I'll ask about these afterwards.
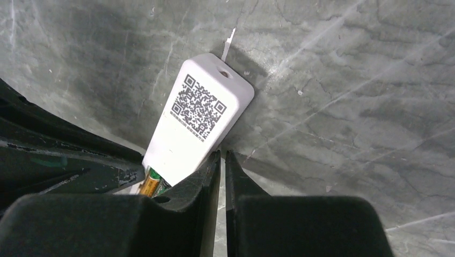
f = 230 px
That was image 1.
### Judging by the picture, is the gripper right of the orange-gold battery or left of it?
right

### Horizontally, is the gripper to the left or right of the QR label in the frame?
right

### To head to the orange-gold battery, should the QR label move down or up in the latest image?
down

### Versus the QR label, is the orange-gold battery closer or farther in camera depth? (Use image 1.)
farther

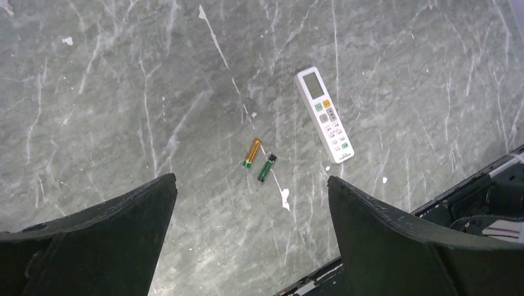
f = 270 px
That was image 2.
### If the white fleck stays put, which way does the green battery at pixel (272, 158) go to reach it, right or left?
left

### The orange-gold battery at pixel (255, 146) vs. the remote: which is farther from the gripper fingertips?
the remote

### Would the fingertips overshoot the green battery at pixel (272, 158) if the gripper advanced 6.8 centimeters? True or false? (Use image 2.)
false

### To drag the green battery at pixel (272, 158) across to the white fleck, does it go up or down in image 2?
up

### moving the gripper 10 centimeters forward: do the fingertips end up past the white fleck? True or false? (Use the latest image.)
false

